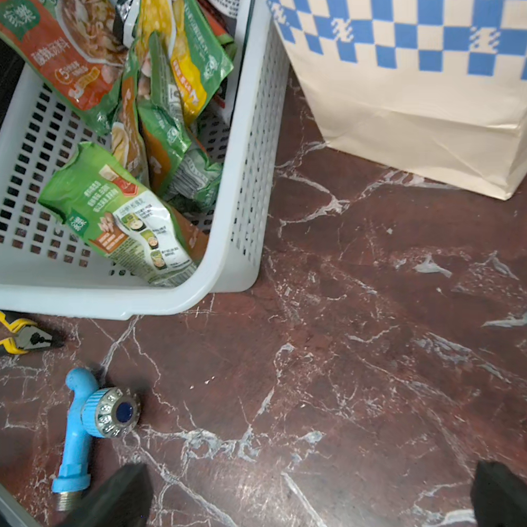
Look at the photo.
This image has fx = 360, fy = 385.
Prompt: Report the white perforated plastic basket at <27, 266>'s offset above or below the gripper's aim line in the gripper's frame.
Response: Down 1.9 inches.

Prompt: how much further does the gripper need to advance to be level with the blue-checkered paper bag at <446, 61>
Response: About 5.3 inches.

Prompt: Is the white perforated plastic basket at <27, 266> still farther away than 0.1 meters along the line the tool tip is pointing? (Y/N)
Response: Y

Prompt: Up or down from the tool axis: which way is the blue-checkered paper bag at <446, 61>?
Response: Up.

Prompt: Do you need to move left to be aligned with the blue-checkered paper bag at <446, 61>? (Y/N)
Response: N

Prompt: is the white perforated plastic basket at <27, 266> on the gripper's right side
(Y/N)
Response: N

